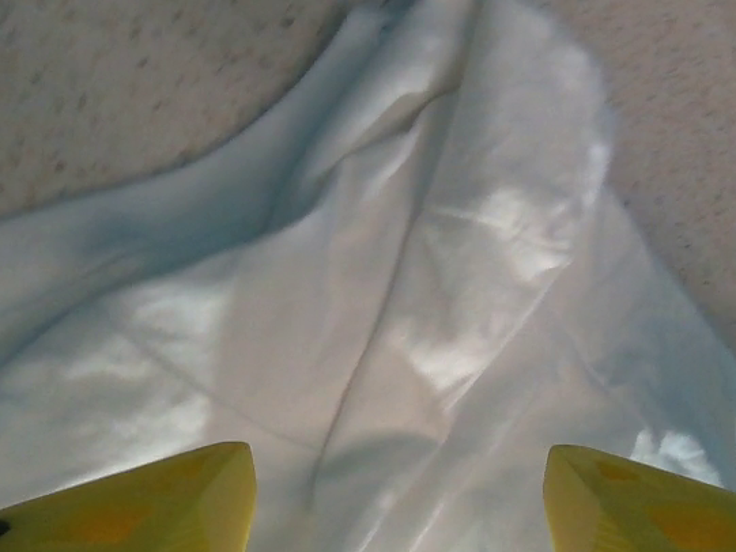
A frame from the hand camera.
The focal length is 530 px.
Which would the camera see as farther away: point (38, 110) or point (430, 355)?
point (430, 355)
How far back from the lens is point (475, 34) (cm)? Leave out the unit.
16.5
Measure point (313, 324) to point (423, 50), straight line. In cm, please. Leave out the unit.
9.6
Which has the larger distance to the camera, point (423, 50) or point (542, 469)?
point (542, 469)
From the camera, how far is point (127, 420) (cm)? Leave out the unit.
14.7
Given 26 centimetres, is point (313, 324) nearer the camera than that? Yes or no?
Yes
Say how far point (38, 110) is from point (542, 469). In cm, please. Leave out the unit.
23.0
